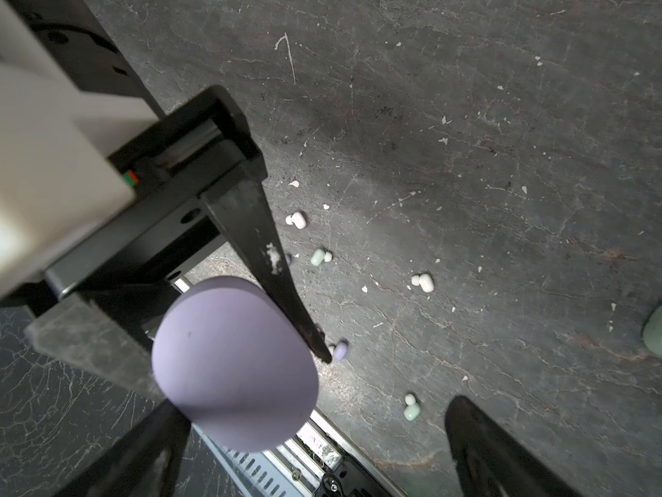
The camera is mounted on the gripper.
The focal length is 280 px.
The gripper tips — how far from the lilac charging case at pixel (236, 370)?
about 3.1 centimetres

